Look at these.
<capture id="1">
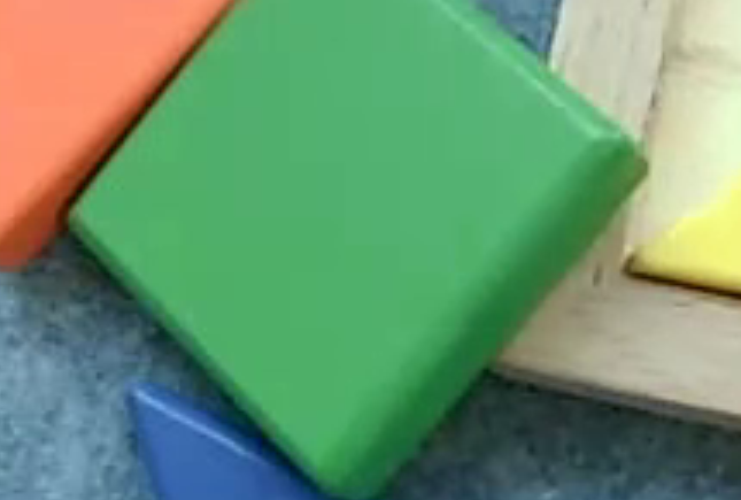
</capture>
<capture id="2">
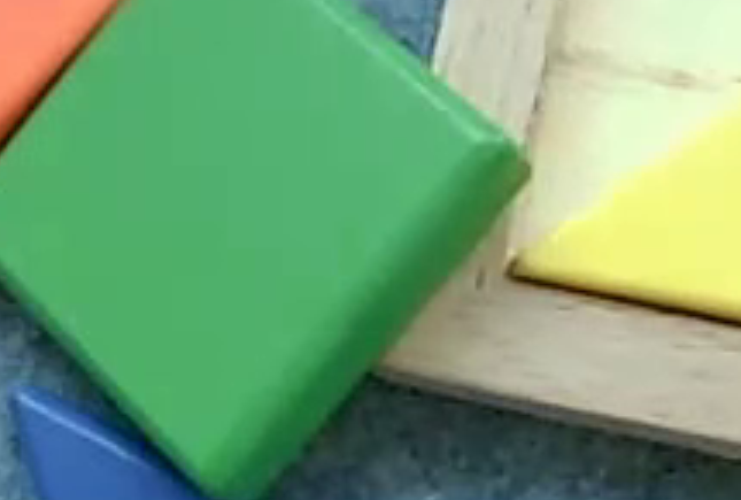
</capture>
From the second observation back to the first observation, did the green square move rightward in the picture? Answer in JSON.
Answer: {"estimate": "yes"}
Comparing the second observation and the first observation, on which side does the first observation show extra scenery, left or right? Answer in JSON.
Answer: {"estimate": "left"}
